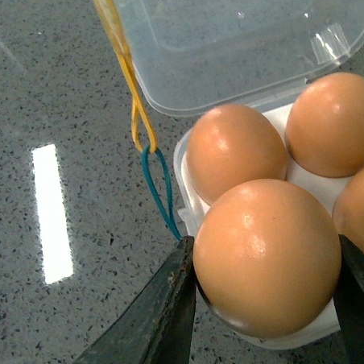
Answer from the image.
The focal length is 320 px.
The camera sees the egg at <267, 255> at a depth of 7.5cm.
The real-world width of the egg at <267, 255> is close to 3.9cm.
